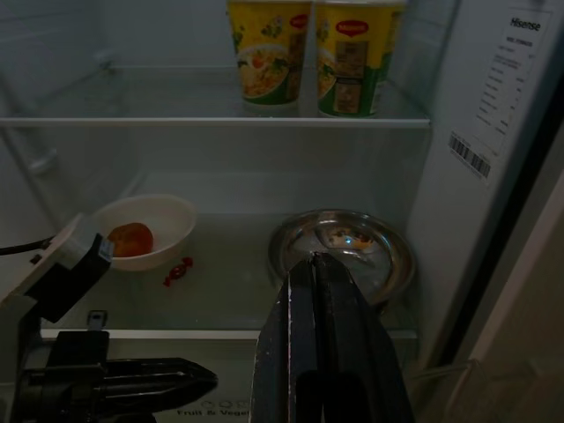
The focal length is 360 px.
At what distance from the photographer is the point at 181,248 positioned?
474 millimetres

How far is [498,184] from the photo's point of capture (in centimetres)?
25.5

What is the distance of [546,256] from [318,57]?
0.244 meters

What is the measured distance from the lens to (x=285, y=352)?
0.071 m

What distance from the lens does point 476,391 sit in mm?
241

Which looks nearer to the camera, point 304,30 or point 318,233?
point 304,30

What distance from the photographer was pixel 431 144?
0.354m

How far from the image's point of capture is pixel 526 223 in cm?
22.1

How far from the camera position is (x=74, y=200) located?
0.482 m

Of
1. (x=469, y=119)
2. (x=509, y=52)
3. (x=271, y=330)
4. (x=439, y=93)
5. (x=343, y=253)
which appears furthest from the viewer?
(x=343, y=253)

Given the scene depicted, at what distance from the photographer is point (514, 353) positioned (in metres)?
0.223

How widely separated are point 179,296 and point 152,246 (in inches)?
3.02

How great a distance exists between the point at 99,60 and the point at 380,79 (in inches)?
16.10

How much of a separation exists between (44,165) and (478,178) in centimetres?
45.9

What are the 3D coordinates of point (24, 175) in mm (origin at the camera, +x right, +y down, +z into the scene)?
(-287, -34, 397)

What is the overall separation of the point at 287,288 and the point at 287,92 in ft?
1.015

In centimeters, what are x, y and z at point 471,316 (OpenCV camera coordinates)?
(15.8, 9.2, 29.7)

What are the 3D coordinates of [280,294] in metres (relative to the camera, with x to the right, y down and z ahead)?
(0.000, 0.021, 0.087)

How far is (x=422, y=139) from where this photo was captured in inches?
14.77

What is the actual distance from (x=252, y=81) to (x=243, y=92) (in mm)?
21

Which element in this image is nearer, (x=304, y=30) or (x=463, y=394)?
(x=463, y=394)

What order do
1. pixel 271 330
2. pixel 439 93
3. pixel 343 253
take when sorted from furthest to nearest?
1. pixel 343 253
2. pixel 439 93
3. pixel 271 330

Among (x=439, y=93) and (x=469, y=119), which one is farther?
(x=439, y=93)
